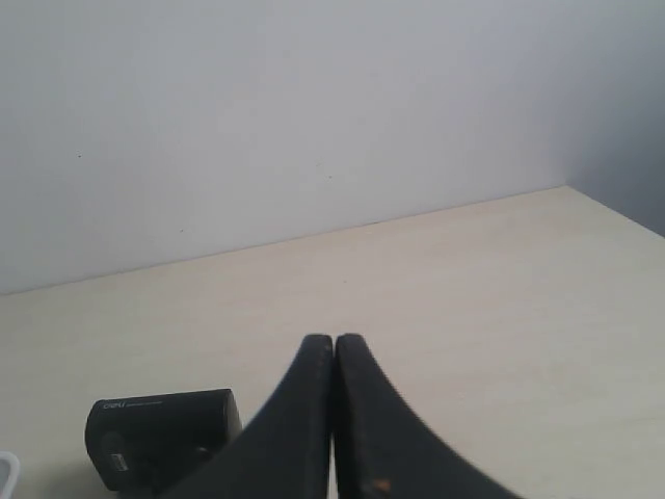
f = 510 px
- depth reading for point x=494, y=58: 58 cm
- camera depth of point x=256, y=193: 62 cm
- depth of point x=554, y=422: 35 cm
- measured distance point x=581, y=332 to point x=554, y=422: 10 cm
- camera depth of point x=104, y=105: 55 cm
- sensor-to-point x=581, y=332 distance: 42 cm
